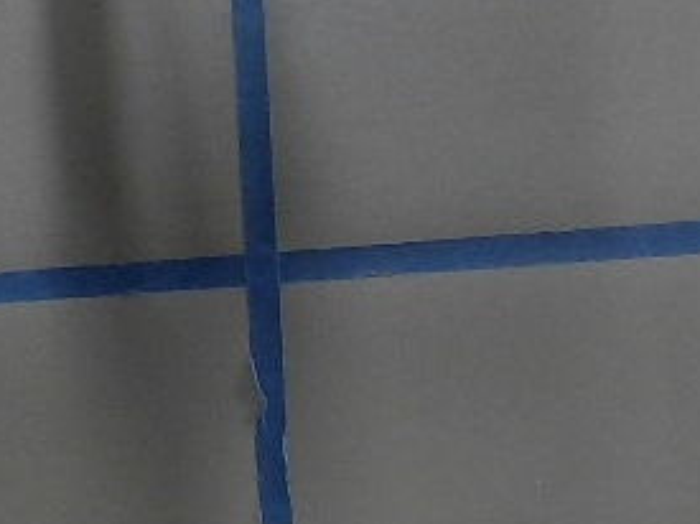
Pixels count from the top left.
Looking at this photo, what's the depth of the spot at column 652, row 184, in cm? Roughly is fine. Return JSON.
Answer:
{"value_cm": 37}
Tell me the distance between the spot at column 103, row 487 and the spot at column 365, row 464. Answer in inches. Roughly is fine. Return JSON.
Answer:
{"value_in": 3}
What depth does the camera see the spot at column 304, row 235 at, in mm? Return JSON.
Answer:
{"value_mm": 368}
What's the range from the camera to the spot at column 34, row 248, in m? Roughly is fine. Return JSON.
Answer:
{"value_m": 0.37}
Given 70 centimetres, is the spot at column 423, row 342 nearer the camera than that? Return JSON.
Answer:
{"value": true}
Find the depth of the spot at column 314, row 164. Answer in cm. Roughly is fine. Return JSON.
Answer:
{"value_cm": 37}
